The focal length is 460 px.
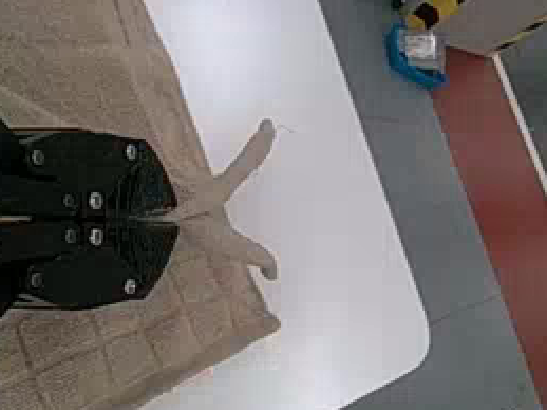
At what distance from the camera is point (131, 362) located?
279 mm

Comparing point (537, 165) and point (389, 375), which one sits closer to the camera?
point (389, 375)

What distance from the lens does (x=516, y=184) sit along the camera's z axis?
2.30m

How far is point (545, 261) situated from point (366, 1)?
157.3 centimetres

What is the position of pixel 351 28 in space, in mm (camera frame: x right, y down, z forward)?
(337, -754, 1948)

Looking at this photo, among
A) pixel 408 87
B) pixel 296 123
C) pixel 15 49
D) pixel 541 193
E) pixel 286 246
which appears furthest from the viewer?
pixel 541 193

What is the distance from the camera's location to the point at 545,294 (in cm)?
209.1

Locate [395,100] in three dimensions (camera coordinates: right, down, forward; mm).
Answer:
(531, -453, 1944)

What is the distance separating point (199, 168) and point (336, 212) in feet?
0.44

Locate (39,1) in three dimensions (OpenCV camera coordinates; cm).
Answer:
(-14.9, -13.1, 31.7)

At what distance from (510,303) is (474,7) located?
1389 mm

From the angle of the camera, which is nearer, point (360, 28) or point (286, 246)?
point (286, 246)

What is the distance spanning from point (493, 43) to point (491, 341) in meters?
1.68

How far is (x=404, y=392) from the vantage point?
4.683 feet

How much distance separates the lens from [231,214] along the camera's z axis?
1.147ft

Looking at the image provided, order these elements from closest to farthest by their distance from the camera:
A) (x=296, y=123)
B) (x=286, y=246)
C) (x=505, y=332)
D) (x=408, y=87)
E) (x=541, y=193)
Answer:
1. (x=286, y=246)
2. (x=296, y=123)
3. (x=505, y=332)
4. (x=408, y=87)
5. (x=541, y=193)

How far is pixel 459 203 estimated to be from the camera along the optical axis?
1.94 metres

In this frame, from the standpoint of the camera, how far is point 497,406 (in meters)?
1.63

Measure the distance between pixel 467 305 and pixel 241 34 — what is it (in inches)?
64.16

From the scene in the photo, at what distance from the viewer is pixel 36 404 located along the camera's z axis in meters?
0.25

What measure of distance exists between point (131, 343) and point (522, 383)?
1.95 metres

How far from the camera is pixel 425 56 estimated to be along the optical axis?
2.00 metres

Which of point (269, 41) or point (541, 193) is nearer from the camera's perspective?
point (269, 41)
